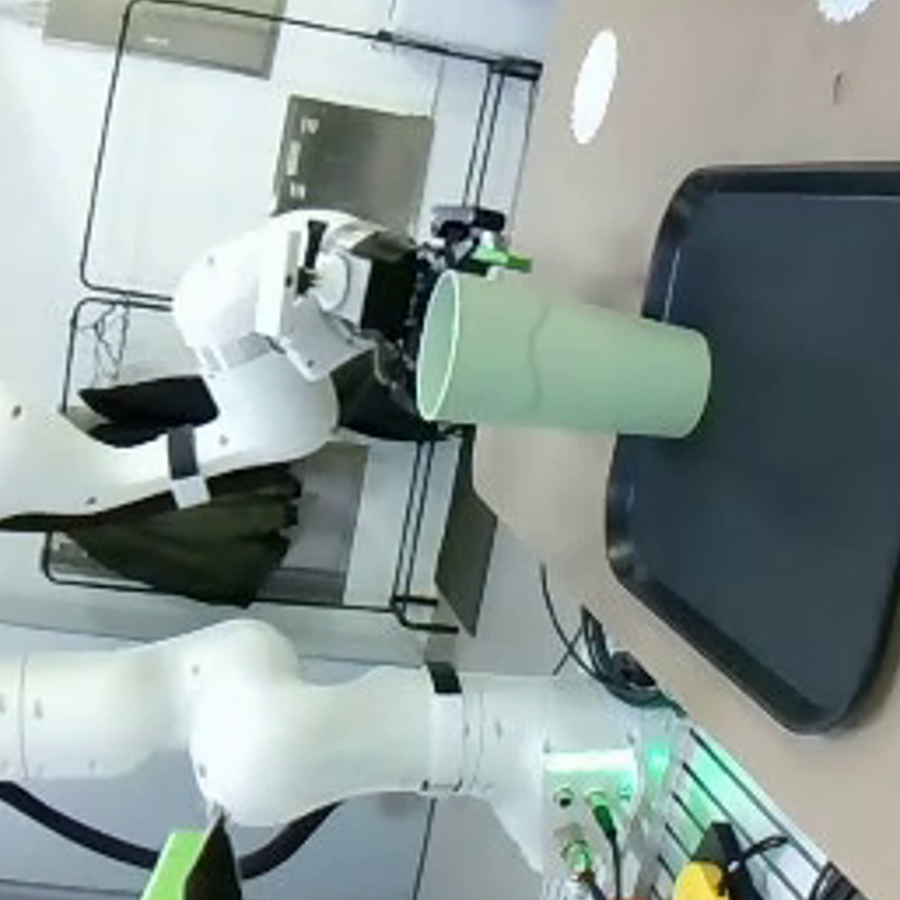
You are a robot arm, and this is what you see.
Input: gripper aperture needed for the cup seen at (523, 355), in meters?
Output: The width of the cup seen at (523, 355) is 0.071 meters.
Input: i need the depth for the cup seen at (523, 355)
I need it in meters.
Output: From where the picture was taken, the cup seen at (523, 355) is about 0.685 meters away.
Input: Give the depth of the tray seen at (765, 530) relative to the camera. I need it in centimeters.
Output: From where the picture was taken, the tray seen at (765, 530) is about 65.4 centimeters away.
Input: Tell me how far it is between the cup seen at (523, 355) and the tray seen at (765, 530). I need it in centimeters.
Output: The straight-line distance between the cup seen at (523, 355) and the tray seen at (765, 530) is 16.1 centimeters.
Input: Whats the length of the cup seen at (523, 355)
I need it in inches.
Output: At its longest, the cup seen at (523, 355) measures roughly 6.6 inches.
